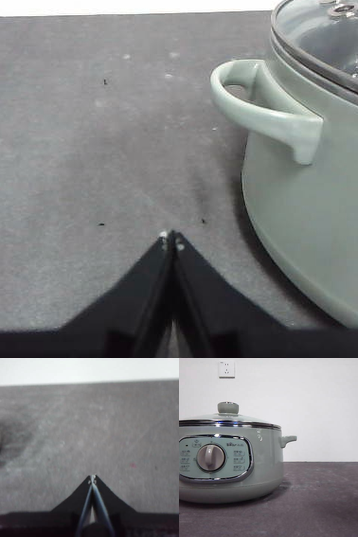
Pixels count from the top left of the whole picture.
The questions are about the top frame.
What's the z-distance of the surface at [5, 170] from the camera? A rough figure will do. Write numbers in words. Thirty-six centimetres
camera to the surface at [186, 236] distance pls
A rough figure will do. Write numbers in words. Thirty centimetres
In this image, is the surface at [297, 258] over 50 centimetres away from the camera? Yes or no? No
